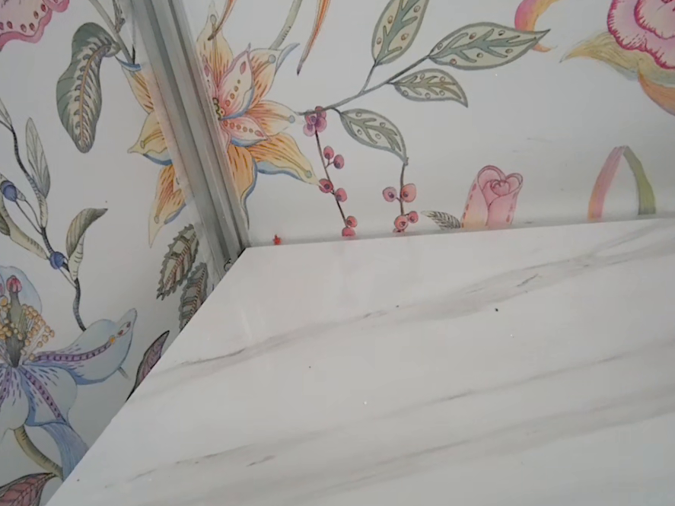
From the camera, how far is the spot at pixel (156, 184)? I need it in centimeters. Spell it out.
Forty-nine centimetres
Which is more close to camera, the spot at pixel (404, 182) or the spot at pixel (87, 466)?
The spot at pixel (87, 466)
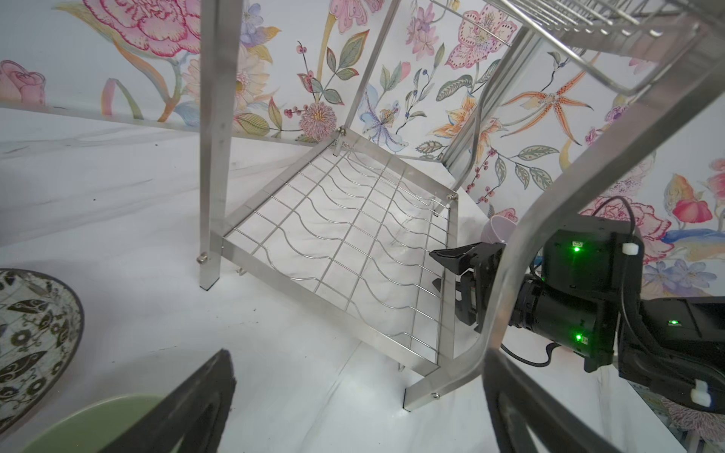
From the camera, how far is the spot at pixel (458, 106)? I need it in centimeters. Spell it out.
Seventy-three centimetres
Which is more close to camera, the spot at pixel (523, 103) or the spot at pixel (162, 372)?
The spot at pixel (162, 372)
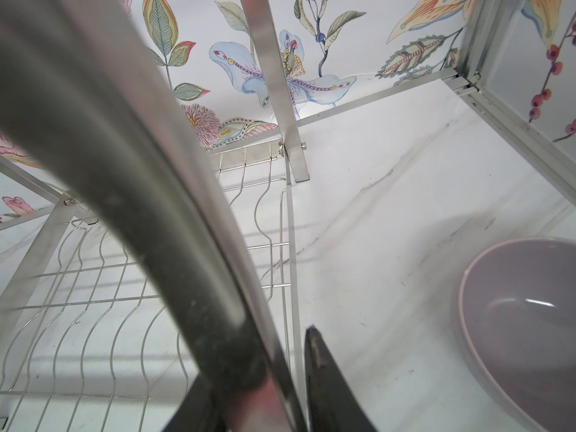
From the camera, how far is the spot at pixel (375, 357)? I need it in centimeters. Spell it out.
Twenty-two centimetres
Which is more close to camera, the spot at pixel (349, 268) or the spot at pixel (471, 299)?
The spot at pixel (471, 299)
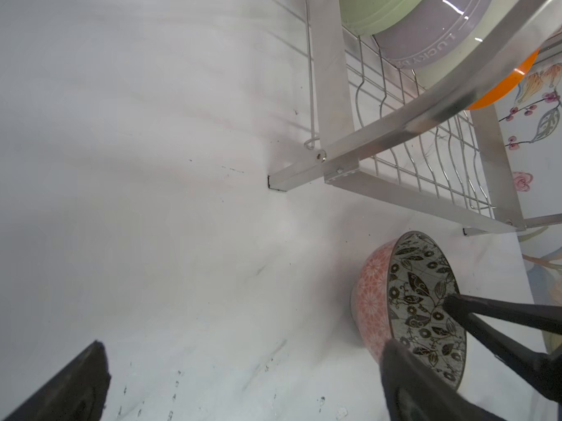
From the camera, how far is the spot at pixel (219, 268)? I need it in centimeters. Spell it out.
Nineteen centimetres
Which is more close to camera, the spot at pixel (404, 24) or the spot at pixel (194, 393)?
The spot at pixel (194, 393)
